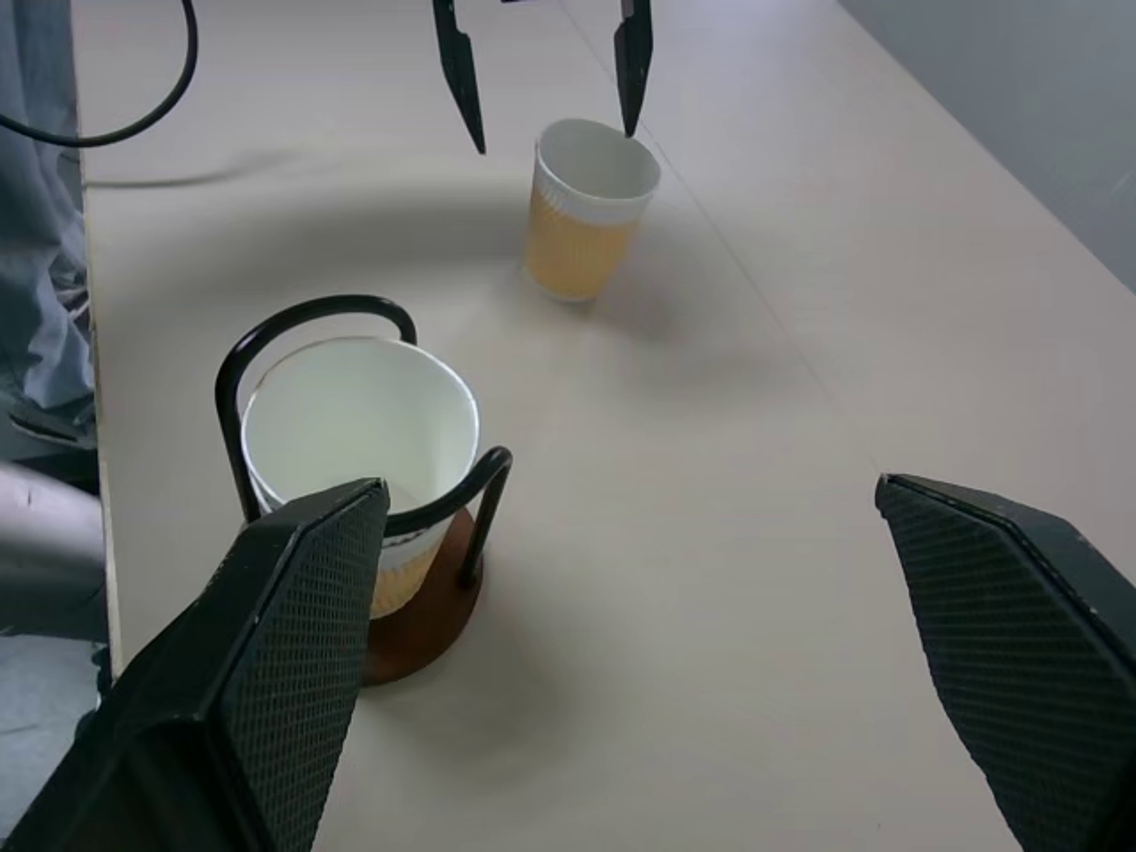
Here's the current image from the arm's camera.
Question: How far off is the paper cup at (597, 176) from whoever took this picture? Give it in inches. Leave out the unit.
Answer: 16.9

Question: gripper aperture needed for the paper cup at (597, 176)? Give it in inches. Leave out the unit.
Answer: 2.6

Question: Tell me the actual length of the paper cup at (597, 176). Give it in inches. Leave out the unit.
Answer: 4.0

